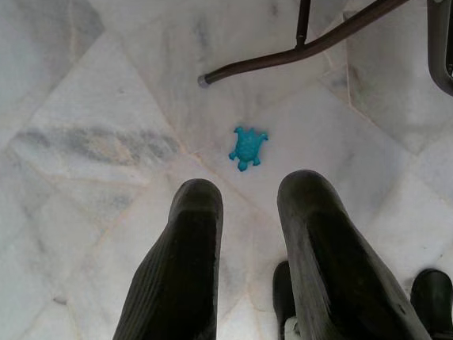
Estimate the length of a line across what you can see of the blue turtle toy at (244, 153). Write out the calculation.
True size ≈ 8.7 cm
Opposite edges: (239, 170), (253, 128)
Size in pixels = sqrt((253 - 239)^2 + (170 - 128)^2) = 44 px
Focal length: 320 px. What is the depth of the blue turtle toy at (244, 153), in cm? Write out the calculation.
Depth = focal length * true size / size in pixels = 320 * 8.7 / 44 = 63.3 cm
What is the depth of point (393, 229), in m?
0.609
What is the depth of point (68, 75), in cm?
68.4
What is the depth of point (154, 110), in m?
0.659
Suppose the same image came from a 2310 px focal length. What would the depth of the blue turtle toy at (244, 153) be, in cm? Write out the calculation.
Depth = focal length * true size / size in pixels = 2310 * 8.7 / 44 = 456.8 cm
